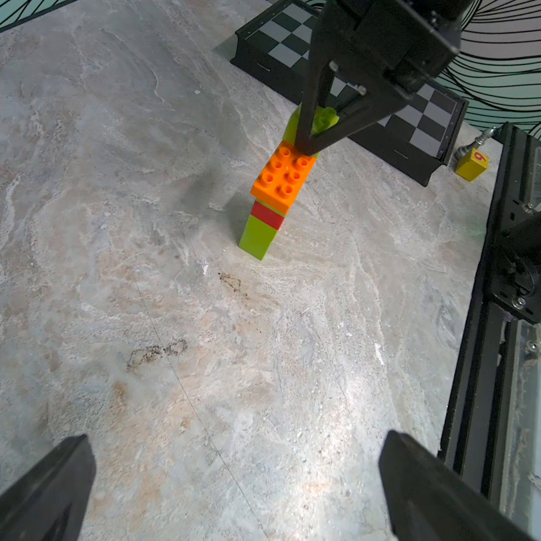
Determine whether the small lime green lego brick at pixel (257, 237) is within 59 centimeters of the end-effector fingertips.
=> Yes.
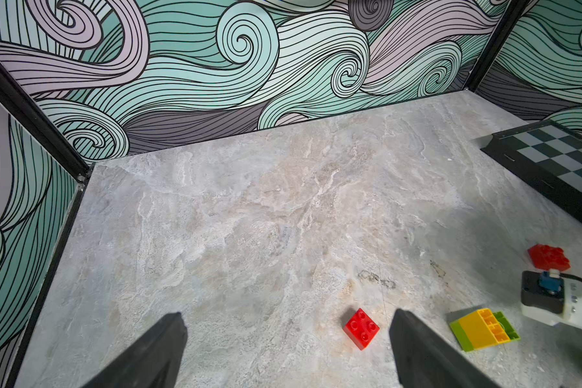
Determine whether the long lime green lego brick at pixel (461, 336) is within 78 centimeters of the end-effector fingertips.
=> Yes.
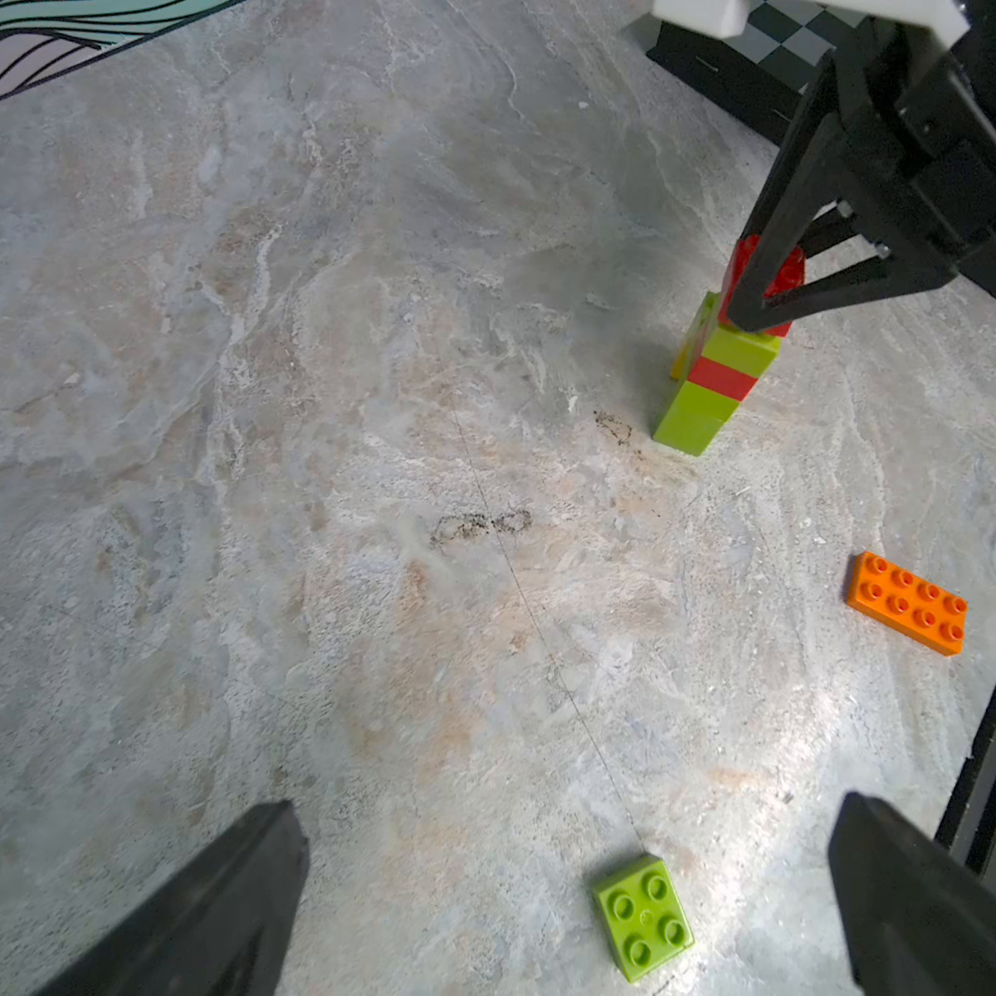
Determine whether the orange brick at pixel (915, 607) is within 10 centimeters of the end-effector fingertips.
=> No.
